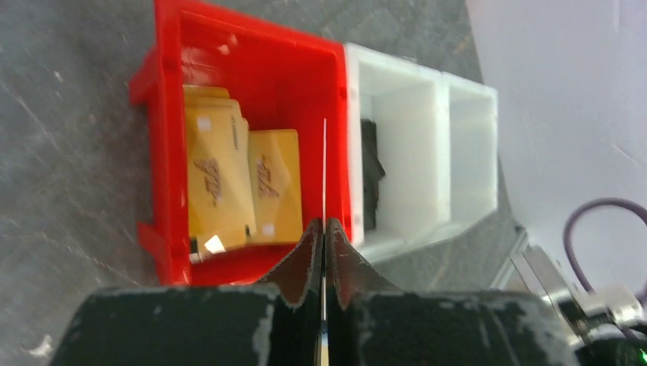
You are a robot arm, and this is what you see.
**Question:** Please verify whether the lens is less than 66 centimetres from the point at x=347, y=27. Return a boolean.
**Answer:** true

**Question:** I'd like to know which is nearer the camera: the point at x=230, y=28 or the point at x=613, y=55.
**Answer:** The closer one is the point at x=230, y=28.

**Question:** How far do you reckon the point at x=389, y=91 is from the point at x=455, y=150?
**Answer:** roughly 13.6 centimetres

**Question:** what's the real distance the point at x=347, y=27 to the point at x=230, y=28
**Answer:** Somewhere around 19.1 centimetres.

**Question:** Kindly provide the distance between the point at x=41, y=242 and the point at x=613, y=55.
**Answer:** About 63.7 centimetres apart.

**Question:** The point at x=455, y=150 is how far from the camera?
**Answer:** Roughly 41.2 centimetres from the viewpoint.

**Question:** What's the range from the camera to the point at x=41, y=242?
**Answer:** Around 18.3 centimetres.

